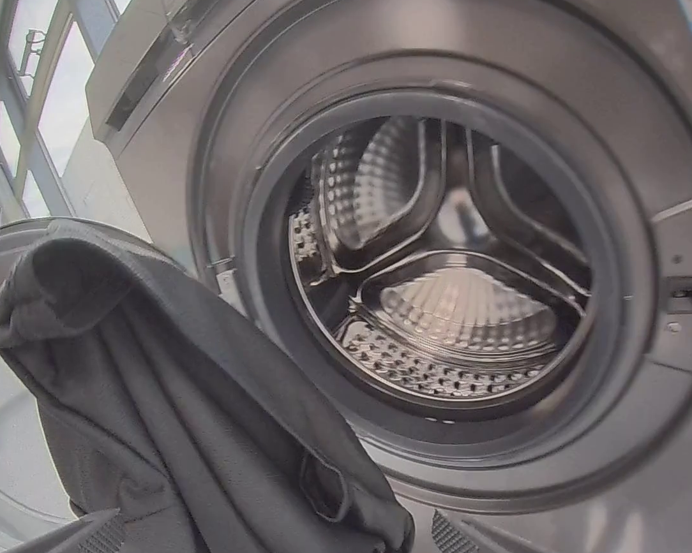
Query: Along the viewing direction, how far away is the spot at pixel (353, 383)? Measure in cm.
Result: Around 39.0 cm
Query: The spot at pixel (226, 217) vs the spot at pixel (6, 270), which is nearer the lens?
Result: The spot at pixel (6, 270)
Query: I'm checking: the spot at pixel (484, 211) further than 70 cm from the camera? Return a boolean.
Result: False
Query: Depth reading at the spot at pixel (463, 80)? Measure in cm.
Result: Around 18.5 cm
Query: Which has more distance from the camera: the spot at pixel (455, 208) or the spot at pixel (265, 168)?
Result: The spot at pixel (455, 208)
Query: So how far is the spot at pixel (353, 383) from the spot at pixel (226, 217)? Measure in cm.
Result: Around 23.9 cm
Query: What's the 3D distance the spot at pixel (484, 211) to the spot at pixel (6, 270)? Measure in cm.
Result: Around 51.3 cm
Query: Estimate how far the spot at pixel (265, 168) lies from the spot at pixel (455, 208) in the physical scene. Measure in cm.
Result: Around 31.4 cm
